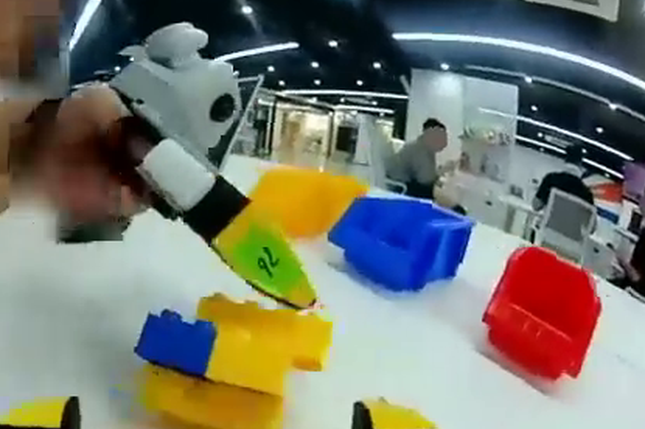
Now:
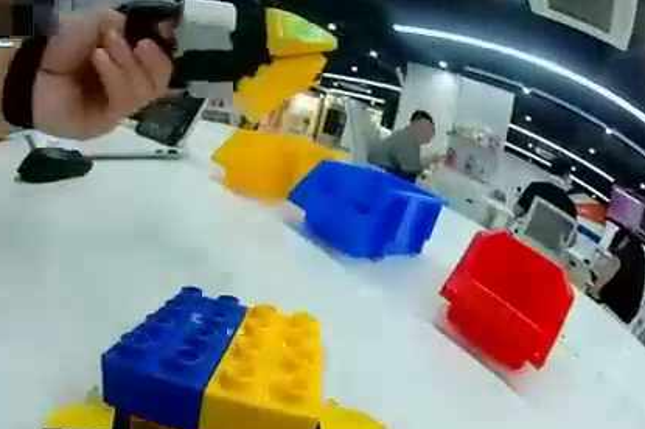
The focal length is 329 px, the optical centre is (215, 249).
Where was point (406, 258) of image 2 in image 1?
[443, 283]
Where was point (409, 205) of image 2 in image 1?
[443, 235]
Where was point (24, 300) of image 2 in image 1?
[92, 376]
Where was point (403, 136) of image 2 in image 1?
[416, 146]
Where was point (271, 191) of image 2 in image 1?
[306, 230]
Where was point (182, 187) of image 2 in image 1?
hidden
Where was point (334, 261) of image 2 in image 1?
[378, 297]
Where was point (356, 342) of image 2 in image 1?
[412, 380]
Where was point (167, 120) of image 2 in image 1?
hidden
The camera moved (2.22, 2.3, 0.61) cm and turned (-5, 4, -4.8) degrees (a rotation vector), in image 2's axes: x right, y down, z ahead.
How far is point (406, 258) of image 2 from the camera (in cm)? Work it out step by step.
Match in image 1: (443, 283)
Lens distortion: too large to triangulate
Depth by eye ≈ 33.9 cm
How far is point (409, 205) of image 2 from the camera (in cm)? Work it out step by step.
Match in image 1: (443, 235)
Lens distortion: too large to triangulate
Depth by eye ≈ 29.7 cm
